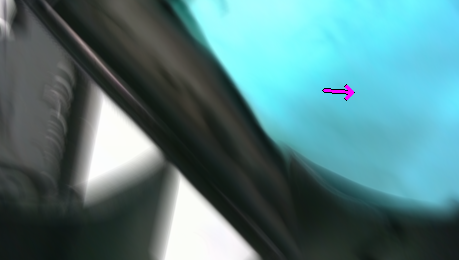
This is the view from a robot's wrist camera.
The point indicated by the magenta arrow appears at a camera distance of 14 cm.
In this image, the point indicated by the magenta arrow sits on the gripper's right.
